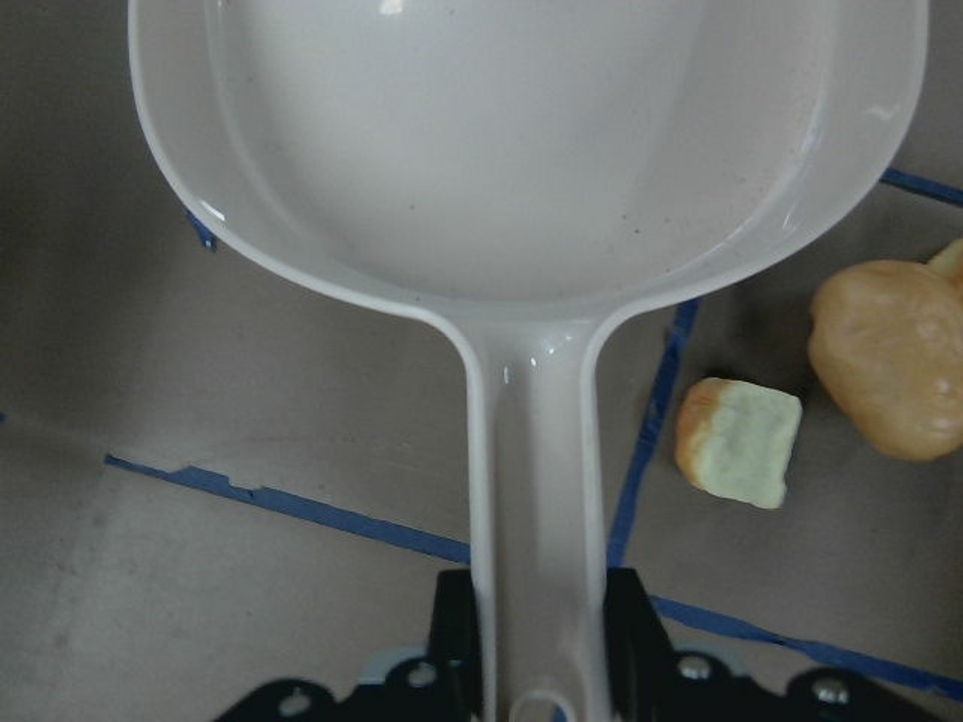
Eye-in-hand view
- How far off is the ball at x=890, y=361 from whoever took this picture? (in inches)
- Roughly 12.8 in
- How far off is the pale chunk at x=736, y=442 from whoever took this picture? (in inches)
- Roughly 14.0 in
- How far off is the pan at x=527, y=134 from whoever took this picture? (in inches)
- Roughly 8.8 in
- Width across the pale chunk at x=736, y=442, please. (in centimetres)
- Roughly 5.7 cm
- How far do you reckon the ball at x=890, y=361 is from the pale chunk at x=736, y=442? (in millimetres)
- Roughly 79 mm
